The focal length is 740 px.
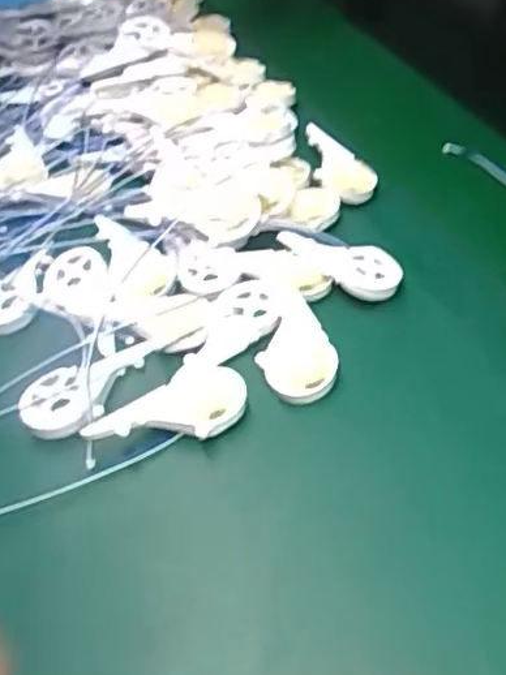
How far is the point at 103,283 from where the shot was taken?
55.5 centimetres

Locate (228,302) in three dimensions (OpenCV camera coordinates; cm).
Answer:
(-1.6, -2.5, 52.4)

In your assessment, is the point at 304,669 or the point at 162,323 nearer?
the point at 304,669

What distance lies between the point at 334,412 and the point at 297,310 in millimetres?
77

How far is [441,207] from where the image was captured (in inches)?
23.46

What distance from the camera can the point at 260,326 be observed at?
1.663ft

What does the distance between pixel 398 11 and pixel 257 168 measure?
2.931 ft

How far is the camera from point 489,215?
22.83 inches

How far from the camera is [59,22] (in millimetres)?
813

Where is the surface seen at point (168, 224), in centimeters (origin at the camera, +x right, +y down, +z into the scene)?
(-6.1, -8.4, 55.6)

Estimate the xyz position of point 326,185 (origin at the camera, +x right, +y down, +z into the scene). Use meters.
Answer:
(0.060, -0.125, 0.597)

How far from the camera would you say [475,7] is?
1220 mm

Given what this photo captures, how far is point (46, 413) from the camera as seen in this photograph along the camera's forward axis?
1.565 feet

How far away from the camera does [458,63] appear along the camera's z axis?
4.360ft

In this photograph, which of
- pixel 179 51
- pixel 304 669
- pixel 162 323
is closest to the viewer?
pixel 304 669

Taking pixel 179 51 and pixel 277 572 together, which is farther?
pixel 179 51

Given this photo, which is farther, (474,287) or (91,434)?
(474,287)

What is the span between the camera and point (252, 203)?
1.818 ft

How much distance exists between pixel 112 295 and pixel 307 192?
17.6 cm

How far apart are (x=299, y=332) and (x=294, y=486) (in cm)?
10.2

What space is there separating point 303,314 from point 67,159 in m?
0.279

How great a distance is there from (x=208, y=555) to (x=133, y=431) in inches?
3.56

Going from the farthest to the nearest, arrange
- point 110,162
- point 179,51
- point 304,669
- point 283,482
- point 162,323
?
point 179,51 → point 110,162 → point 162,323 → point 283,482 → point 304,669
